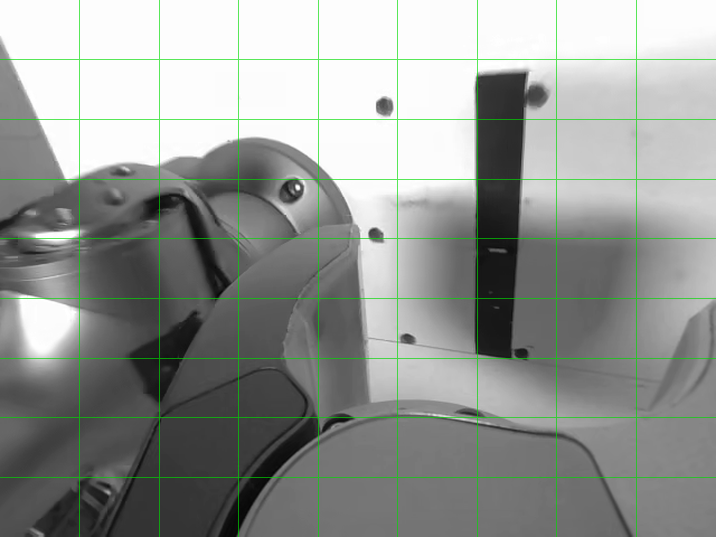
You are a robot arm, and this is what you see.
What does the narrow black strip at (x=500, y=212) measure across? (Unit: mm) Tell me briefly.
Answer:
Close to 20 mm.
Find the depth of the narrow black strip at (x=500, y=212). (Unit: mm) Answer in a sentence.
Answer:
The depth is 204 mm.
